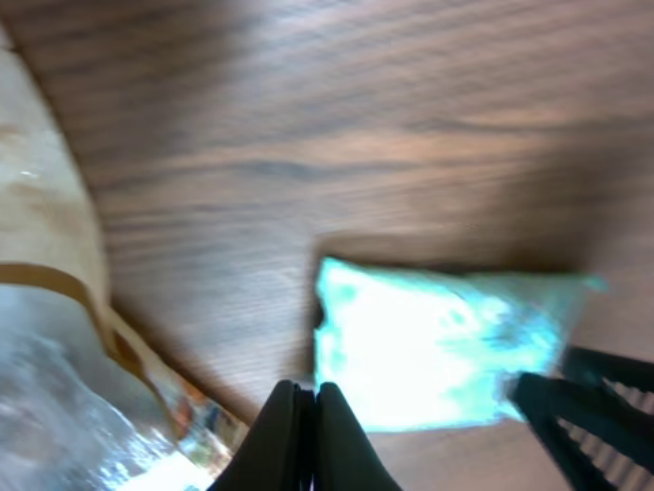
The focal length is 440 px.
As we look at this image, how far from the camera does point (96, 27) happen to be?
0.379 feet

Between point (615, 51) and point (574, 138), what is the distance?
0.031m

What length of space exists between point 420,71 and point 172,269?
4.24 inches

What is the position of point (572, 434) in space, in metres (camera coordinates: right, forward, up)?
(0.090, 0.166, -0.070)

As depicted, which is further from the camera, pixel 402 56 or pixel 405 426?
pixel 405 426

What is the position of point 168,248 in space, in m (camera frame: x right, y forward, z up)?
(-0.056, 0.152, -0.001)

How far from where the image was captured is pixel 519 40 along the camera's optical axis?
146mm

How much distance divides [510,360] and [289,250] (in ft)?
0.340

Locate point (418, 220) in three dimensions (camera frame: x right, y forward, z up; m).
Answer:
(0.035, 0.171, 0.010)

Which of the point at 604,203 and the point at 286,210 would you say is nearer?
the point at 286,210

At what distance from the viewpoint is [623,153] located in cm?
17.8

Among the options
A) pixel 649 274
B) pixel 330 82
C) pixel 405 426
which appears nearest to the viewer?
pixel 330 82

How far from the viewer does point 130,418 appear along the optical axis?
0.147 metres

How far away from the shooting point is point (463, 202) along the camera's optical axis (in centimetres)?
17.2

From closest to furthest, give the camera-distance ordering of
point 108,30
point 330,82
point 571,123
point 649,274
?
point 108,30 → point 330,82 → point 571,123 → point 649,274

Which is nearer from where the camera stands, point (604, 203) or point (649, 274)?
point (604, 203)

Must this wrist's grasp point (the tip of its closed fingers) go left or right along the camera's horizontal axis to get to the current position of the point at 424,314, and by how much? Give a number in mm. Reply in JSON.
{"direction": "right", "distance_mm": 43}

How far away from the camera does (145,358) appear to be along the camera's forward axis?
0.520 feet

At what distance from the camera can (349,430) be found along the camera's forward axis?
70 millimetres

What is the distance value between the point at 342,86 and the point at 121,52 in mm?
65

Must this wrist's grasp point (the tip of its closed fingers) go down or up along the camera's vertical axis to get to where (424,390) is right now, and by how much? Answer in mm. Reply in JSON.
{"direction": "down", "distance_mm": 25}

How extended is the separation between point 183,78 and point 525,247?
0.491ft

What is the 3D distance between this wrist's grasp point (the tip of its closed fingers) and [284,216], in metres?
0.077

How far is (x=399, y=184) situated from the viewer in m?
0.162

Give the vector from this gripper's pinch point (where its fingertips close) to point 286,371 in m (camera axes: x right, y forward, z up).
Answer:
(-0.012, 0.100, -0.022)

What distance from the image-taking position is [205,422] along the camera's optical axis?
0.171 meters

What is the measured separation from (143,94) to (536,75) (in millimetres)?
128
